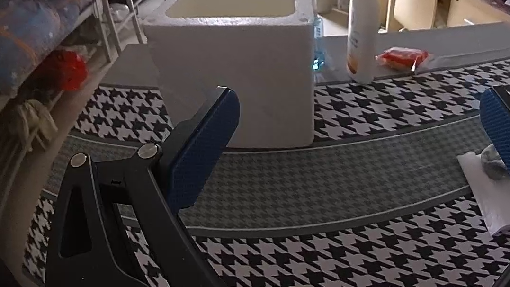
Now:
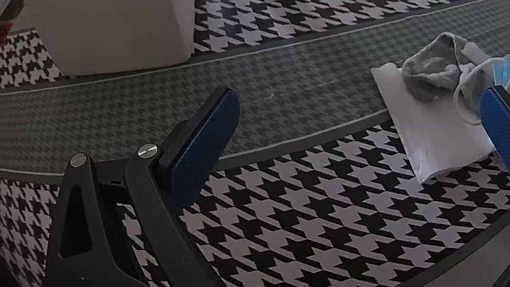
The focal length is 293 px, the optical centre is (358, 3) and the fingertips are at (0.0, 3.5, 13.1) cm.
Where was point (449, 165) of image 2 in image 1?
out of view
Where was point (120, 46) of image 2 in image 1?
[254, 130]
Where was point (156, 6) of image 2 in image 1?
[296, 106]
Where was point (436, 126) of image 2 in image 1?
[503, 197]
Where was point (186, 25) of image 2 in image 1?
[312, 118]
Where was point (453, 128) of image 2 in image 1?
out of view
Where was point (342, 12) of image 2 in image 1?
[431, 109]
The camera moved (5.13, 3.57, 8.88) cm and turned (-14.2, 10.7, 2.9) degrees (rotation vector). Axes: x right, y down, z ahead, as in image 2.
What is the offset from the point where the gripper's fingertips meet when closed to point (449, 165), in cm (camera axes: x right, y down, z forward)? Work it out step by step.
In image 1: out of view, so can't triangulate
Depth ≈ 17.4 cm
Right of the camera ≈ 6.3 cm
Down from the camera ≈ 11.3 cm
From the fingertips = (right, down, depth) - fingertips = (6.3, 11.3, 17.4) - (0.0, 3.5, 13.1) = (6.3, 7.8, 4.3) cm
Between the fingers? no
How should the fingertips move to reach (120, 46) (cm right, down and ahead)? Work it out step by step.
In image 1: (254, 130)
Lens distortion: too large to triangulate
Depth ≈ 19.6 cm
Right of the camera ≈ -21.3 cm
Down from the camera ≈ 3.9 cm
From the fingertips = (right, down, depth) - fingertips = (-21.3, 3.9, 19.6) - (0.0, 3.5, 13.1) = (-21.3, 0.4, 6.5) cm
Between the fingers? no
